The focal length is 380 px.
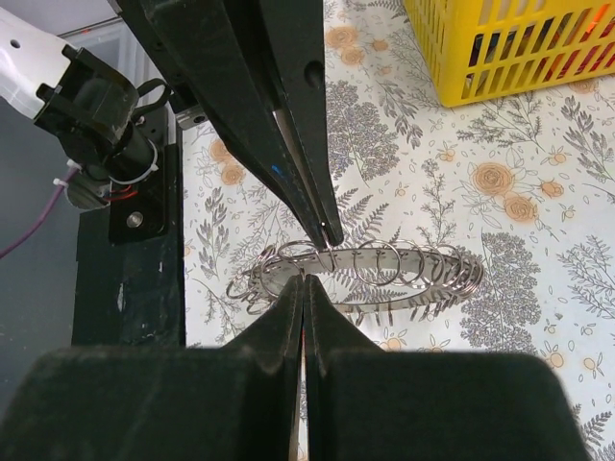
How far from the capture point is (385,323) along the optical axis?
1.135 feet

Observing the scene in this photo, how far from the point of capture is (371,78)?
46.7 centimetres

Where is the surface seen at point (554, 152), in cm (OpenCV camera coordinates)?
(25.6, -8.5, 38.7)

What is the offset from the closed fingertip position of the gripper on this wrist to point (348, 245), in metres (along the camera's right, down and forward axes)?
(0.042, -0.008, 0.233)

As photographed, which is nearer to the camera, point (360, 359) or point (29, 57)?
point (360, 359)

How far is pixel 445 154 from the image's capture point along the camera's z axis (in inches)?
15.99

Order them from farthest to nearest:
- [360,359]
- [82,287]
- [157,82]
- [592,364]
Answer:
[157,82] → [82,287] → [592,364] → [360,359]

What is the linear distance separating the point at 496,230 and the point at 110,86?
1.293ft

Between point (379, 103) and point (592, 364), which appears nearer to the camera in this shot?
point (592, 364)

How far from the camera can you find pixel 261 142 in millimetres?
145

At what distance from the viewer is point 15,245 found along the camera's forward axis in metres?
0.453

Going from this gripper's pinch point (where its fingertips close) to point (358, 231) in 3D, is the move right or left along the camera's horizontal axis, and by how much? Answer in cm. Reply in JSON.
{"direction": "right", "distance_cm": 5.4}

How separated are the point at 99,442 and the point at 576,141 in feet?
1.564

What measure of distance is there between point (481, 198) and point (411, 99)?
14.9 cm

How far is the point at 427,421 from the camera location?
3.0cm

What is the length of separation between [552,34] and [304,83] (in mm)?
324

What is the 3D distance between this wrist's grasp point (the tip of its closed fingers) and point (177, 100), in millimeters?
110

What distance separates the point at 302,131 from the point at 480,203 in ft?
0.953

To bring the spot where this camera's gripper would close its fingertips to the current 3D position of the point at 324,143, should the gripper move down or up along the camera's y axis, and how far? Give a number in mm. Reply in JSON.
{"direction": "up", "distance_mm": 56}

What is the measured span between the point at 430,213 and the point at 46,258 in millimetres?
439

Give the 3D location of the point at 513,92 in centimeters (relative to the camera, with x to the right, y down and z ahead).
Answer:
(22.4, -15.5, 40.7)

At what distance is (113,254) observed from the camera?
42.5 centimetres

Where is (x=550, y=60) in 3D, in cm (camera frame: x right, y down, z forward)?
(23.8, -17.1, 36.7)

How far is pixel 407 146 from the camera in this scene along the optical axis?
16.45 inches

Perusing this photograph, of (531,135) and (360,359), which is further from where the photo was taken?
(531,135)

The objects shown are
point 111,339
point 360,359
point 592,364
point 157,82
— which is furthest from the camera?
point 157,82

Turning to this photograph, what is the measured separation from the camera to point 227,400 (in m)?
0.031
